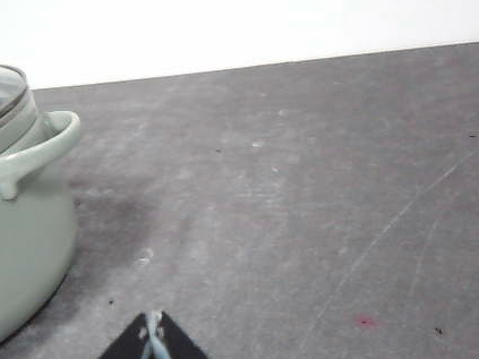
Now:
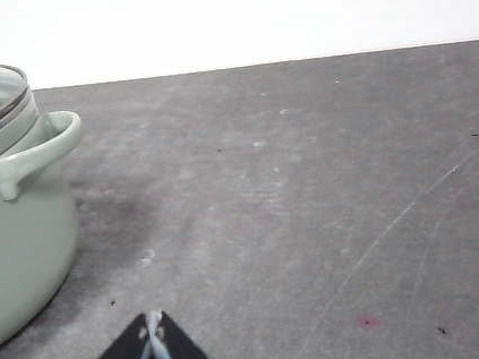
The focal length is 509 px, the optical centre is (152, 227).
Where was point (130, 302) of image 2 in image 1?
[129, 302]
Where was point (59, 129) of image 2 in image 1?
[58, 129]
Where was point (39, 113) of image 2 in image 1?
[38, 113]
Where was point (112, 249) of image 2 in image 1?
[111, 249]
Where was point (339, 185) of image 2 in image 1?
[337, 185]
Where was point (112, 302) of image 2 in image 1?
[111, 302]
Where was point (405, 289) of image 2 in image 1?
[403, 289]
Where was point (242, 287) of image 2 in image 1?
[240, 286]
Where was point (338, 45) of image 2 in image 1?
[337, 46]
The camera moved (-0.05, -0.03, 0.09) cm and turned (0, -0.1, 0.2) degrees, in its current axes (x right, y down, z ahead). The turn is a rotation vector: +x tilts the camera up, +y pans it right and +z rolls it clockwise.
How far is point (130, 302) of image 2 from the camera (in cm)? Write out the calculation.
Same point in image 1: (129, 302)
Lens distortion: small
Without the rotation = (129, 302) rotated by (0, 0.1, -0.2) degrees = (130, 302)
Disparity in x = 130 - 130 = 0 px, too small to triangulate
Depth: about 34.4 cm
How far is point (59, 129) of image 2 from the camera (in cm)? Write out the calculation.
Same point in image 1: (58, 129)
Lens distortion: small
Without the rotation = (58, 129) rotated by (0, 0.1, -0.2) degrees = (59, 129)
Disparity in x = 59 - 59 = 0 px, too small to triangulate
Depth: about 32.5 cm
